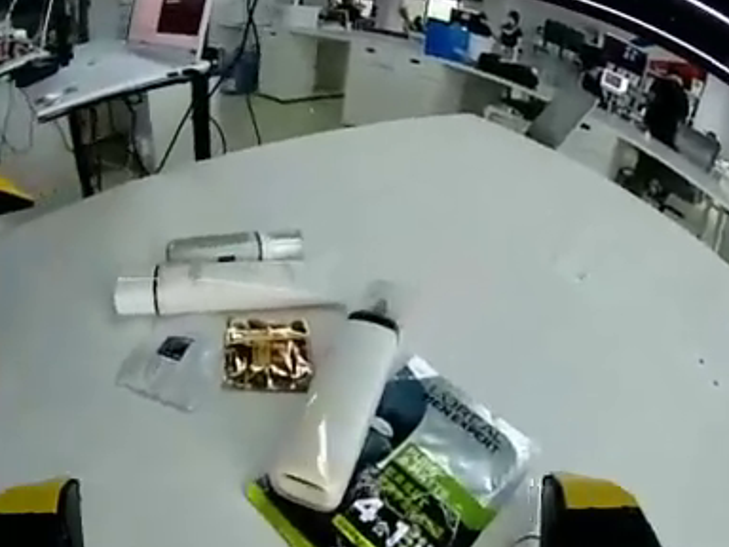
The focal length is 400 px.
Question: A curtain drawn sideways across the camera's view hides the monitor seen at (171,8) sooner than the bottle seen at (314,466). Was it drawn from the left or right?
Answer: left

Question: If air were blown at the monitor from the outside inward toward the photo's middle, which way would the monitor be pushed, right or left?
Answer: right

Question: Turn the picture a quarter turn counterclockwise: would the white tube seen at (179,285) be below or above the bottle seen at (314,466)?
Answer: below

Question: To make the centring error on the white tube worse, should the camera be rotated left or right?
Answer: right

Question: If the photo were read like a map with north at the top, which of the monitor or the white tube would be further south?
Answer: the white tube

